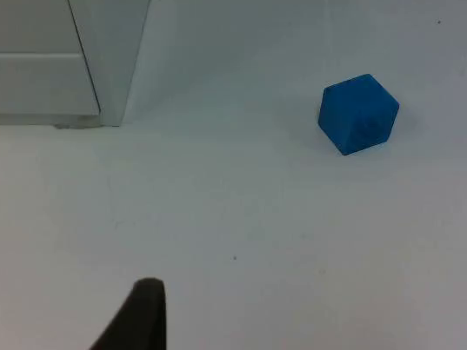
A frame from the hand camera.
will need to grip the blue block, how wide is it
8cm.
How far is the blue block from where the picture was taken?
48cm.
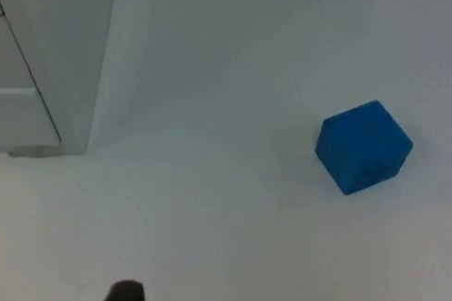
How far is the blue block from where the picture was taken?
44cm.
